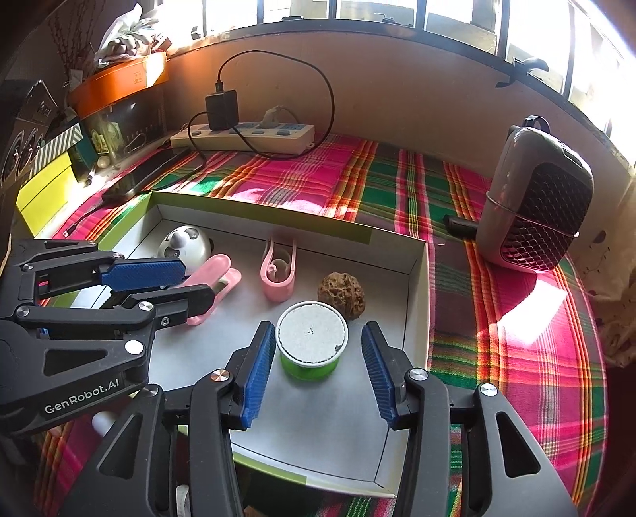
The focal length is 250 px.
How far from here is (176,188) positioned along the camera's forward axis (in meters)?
0.257

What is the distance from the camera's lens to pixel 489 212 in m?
0.166

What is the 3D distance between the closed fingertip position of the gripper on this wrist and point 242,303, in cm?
5.7

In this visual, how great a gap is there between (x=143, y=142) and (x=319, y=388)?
591 mm

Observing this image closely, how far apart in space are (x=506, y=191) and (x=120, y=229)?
32.1cm

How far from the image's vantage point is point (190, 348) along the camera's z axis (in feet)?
0.432

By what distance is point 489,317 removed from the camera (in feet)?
0.497

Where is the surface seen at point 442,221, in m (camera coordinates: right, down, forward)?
(0.132, -0.048, 0.229)

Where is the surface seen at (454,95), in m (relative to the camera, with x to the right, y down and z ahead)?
(0.214, -0.266, 0.264)

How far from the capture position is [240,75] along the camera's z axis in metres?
0.348

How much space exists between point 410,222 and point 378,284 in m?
0.090

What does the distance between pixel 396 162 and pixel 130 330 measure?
35.7cm

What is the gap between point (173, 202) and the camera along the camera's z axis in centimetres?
18.9

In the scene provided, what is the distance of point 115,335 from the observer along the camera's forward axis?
7.1cm

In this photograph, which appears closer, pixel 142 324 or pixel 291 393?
pixel 142 324

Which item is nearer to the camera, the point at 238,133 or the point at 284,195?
the point at 284,195

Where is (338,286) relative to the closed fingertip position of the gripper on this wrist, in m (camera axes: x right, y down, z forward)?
(0.011, -0.025, 0.007)

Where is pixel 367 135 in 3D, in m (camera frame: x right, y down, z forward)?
(0.089, -0.227, 0.373)

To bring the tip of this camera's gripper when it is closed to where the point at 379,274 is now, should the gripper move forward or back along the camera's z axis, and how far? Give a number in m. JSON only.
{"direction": "forward", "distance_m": 0.044}

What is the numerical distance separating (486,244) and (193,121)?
59.9cm

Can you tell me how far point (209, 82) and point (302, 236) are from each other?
0.461 m

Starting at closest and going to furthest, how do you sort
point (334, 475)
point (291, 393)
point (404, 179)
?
1. point (334, 475)
2. point (291, 393)
3. point (404, 179)

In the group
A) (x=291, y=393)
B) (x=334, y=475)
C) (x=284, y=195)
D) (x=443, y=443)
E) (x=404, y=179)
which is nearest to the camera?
(x=443, y=443)

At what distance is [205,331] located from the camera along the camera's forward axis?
14.0 cm

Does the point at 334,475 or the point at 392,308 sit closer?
the point at 334,475

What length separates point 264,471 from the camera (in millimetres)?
66

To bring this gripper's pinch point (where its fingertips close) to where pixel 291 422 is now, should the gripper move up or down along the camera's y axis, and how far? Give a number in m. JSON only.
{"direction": "down", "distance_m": 0.045}
